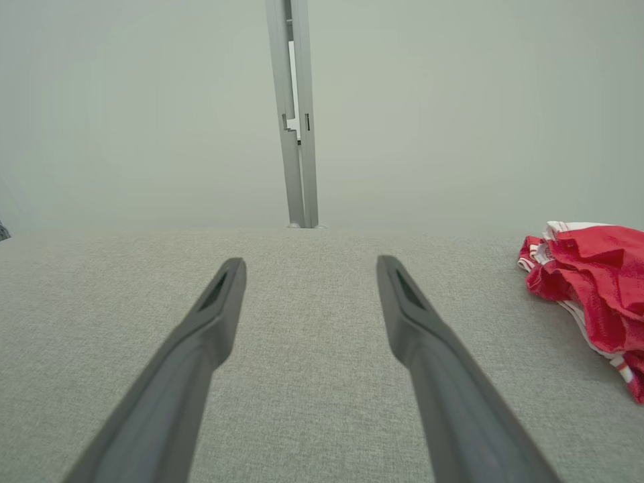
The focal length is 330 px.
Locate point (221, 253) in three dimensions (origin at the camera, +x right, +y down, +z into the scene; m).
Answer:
(-0.134, 0.016, 0.437)

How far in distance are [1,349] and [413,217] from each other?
2.405 feet

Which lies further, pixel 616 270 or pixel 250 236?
pixel 250 236

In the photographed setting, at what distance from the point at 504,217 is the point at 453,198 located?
0.390 feet

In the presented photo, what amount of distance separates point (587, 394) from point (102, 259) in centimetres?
53.4

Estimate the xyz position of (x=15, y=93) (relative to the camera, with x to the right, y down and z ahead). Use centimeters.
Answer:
(-81.3, -39.4, 79.4)

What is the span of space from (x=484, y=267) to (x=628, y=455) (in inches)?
8.17

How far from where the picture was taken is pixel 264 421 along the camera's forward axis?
0.743ft

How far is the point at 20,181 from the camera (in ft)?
3.024

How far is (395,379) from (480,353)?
0.075 metres

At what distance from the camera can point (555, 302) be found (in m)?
0.326

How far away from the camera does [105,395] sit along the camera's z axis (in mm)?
245

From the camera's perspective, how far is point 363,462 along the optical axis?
20.4 centimetres

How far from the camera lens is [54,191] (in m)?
0.920

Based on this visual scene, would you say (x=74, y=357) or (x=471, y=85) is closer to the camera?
(x=74, y=357)

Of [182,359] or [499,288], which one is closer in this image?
[182,359]

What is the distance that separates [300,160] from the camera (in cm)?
76.4

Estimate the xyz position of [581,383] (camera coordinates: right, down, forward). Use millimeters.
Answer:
(188, 103, 246)

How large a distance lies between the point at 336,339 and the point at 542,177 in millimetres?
638

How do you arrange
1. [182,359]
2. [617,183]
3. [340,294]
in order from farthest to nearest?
1. [617,183]
2. [340,294]
3. [182,359]

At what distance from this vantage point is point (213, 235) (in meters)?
0.493

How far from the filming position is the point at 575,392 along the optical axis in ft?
0.791

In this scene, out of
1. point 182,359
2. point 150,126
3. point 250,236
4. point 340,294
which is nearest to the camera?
point 182,359
